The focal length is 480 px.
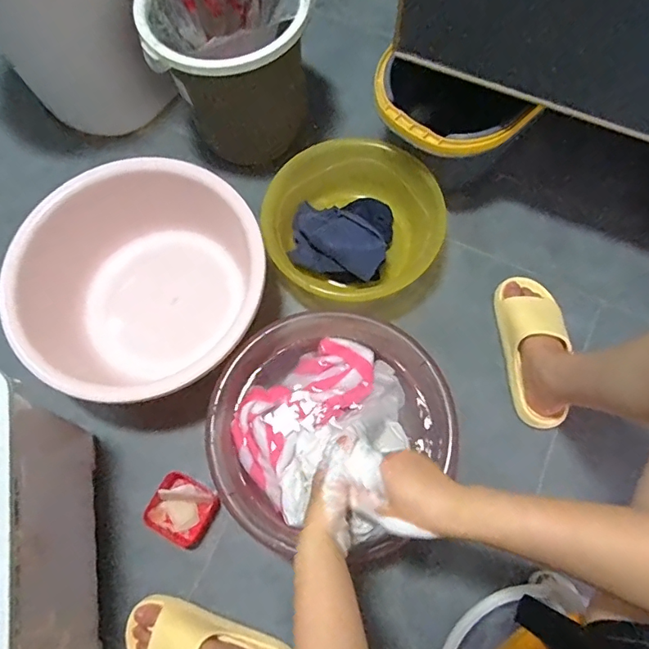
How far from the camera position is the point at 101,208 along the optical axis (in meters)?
0.76

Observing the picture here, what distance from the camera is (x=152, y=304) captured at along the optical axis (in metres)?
0.84

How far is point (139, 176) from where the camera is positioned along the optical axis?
0.76m

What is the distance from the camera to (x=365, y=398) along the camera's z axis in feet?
2.34

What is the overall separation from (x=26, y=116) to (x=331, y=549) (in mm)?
988

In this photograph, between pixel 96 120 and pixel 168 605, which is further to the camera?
pixel 96 120

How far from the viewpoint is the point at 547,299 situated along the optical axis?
0.79 meters

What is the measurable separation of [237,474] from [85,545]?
25.6cm

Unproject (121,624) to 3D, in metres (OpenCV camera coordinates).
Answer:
(-0.295, 0.436, 0.691)

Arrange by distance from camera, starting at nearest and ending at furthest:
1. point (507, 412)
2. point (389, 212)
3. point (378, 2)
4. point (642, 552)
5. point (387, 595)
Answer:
point (642, 552), point (387, 595), point (507, 412), point (389, 212), point (378, 2)

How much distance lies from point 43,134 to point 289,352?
2.268 feet

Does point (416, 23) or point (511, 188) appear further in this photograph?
point (511, 188)

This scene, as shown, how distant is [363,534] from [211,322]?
500 millimetres

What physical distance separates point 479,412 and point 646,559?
47.2cm

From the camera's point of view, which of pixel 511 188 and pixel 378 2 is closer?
pixel 511 188

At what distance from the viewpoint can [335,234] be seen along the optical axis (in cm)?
79.8

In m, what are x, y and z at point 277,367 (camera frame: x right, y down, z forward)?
(-0.071, 0.066, 0.728)

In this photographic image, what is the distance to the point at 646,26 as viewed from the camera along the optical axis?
0.57 m

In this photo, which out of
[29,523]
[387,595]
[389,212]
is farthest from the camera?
[389,212]

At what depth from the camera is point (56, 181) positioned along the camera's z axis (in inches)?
38.13

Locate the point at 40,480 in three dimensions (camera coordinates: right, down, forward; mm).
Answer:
(-389, 214, 652)

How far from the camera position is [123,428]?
777 mm

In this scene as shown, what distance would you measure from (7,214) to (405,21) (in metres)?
0.81
